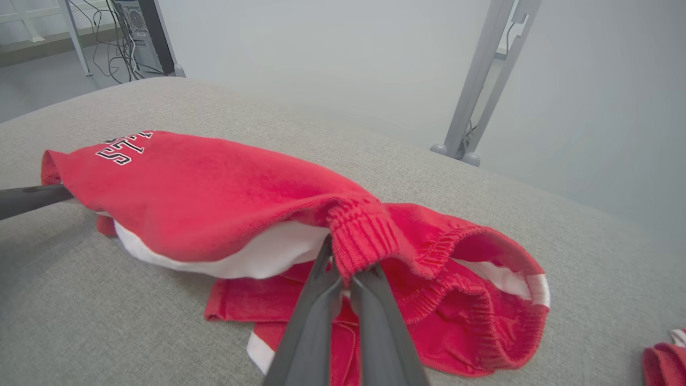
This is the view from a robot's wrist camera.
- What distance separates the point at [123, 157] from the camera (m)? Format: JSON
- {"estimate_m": 0.178}
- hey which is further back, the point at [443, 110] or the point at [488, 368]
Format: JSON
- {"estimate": "point at [443, 110]"}
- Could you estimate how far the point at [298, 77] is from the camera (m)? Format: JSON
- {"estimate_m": 0.732}
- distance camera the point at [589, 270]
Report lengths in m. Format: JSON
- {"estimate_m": 0.217}
